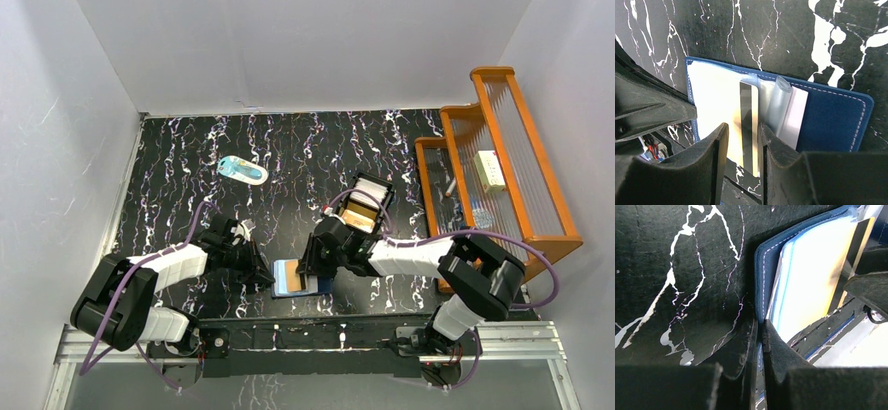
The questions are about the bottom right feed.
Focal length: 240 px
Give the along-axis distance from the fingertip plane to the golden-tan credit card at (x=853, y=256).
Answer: 4.9 cm
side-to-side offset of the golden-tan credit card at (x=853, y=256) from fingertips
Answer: 6.8 cm right
